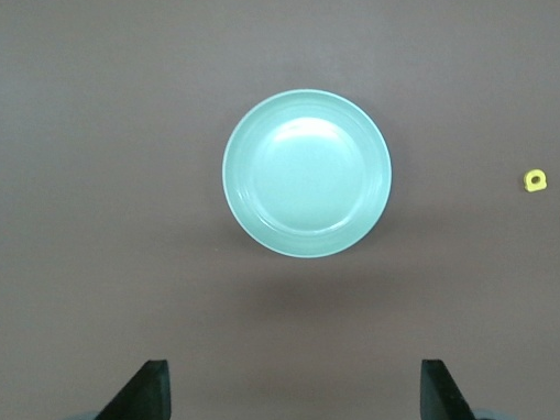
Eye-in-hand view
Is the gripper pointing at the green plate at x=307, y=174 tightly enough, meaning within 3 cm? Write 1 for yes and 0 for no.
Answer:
0
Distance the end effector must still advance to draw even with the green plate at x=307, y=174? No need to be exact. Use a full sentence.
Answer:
Ignoring sideways offset, the green plate at x=307, y=174 is ahead of the fingertips along the gripper's axis by 0.36 m.
